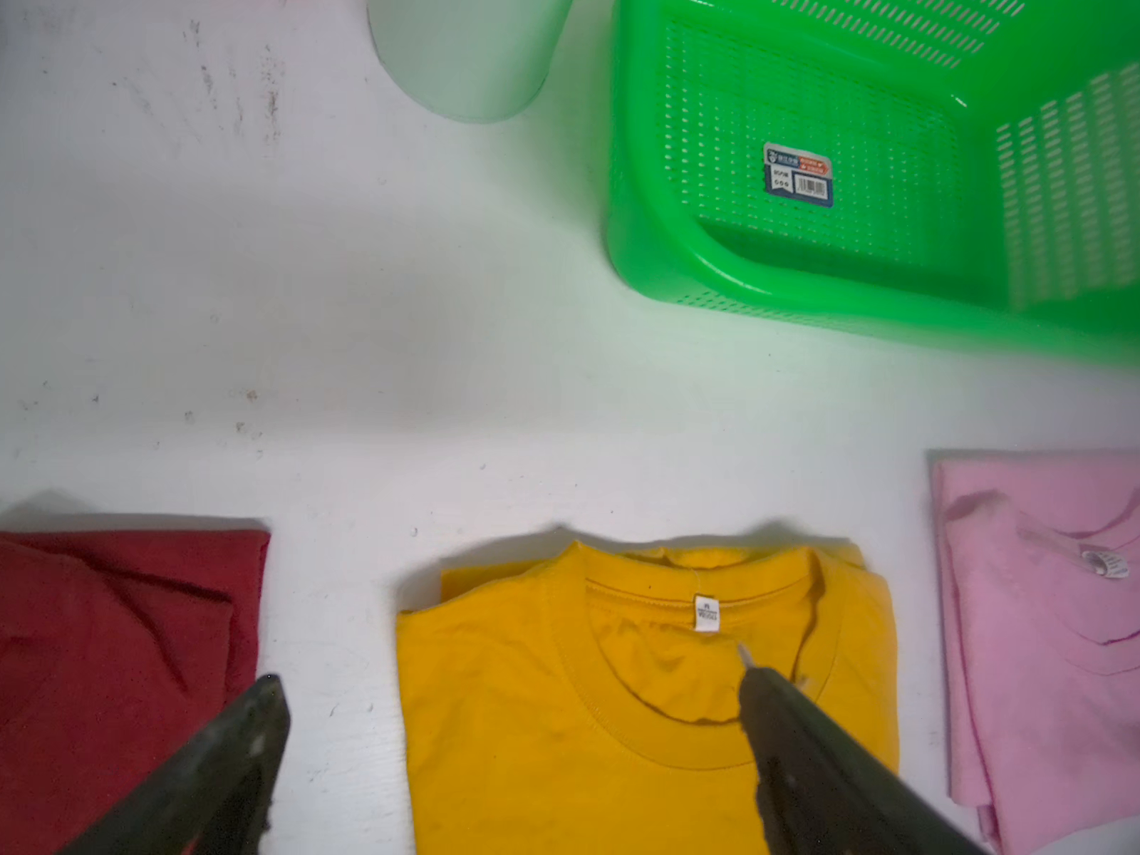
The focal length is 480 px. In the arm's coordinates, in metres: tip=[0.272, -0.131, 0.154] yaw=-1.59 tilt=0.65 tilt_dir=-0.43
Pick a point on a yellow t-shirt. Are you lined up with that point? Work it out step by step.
Yellow t-shirt: at (579, 746)
Spot straight below the gripper: (434, 567)
Error right in the image ≈ 0.069 m
Error up in the image ≈ -0.080 m
Image right, in the arm's axes = (cos(yaw), sin(yaw)) = (cos(-1.59), sin(-1.59)) = (-0.019, -1.000)
Image up, in the arm's axes = (-sin(yaw), cos(yaw)) = (1.000, -0.019)
Move = error right × image right + error up × image up = 0.069 × (-0.019, -1.000) + (-0.080) × (1.000, -0.019) = (-0.081, -0.067) m
Goal = tip + move = (0.272, -0.131) + (-0.081, -0.067) = (0.191, -0.198) m
Length of the move = √((-0.081)² + (-0.067)²) = 0.105 m
Lined up (within 0.02 m)? 0.105 ≥ 0.02, so no
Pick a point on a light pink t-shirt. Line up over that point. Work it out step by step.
Light pink t-shirt: at (1078, 654)
Spot straight below the gripper: (434, 567)
Error right in the image ≈ 0.427 m
Error up in the image ≈ -0.070 m
Image right, in the arm's axes = (cos(yaw), sin(yaw)) = (cos(-1.59), sin(-1.59)) = (-0.019, -1.000)
Image up, in the arm's axes = (-sin(yaw), cos(yaw)) = (1.000, -0.019)
Move = error right × image right + error up × image up = 0.427 × (-0.019, -1.000) + (-0.070) × (1.000, -0.019) = (-0.078, -0.426) m
Goal = tip + move = (0.272, -0.131) + (-0.078, -0.426) = (0.194, -0.557) m
Length of the move = √((-0.078)² + (-0.426)²) = 0.433 m
Already lined up (within 0.02 m)? 0.433 ≥ 0.02, so no
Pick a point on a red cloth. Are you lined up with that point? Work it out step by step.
Red cloth: at (42, 657)
Spot straight below the gripper: (434, 567)
Error right in the image ≈ -0.147 m
Error up in the image ≈ -0.021 m
Image right, in the arm's axes = (cos(yaw), sin(yaw)) = (cos(-1.59), sin(-1.59)) = (-0.019, -1.000)
Image up, in the arm's axes = (-sin(yaw), cos(yaw)) = (1.000, -0.019)
Move = error right × image right + error up × image up = -0.147 × (-0.019, -1.000) + (-0.021) × (1.000, -0.019) = (-0.018, 0.147) m
Goal = tip + move = (0.272, -0.131) + (-0.018, 0.147) = (0.254, 0.016) m
Length of the move = √((-0.018)² + 0.147²) = 0.148 m
Lined up (within 0.02 m)? 0.148 ≥ 0.02, so no
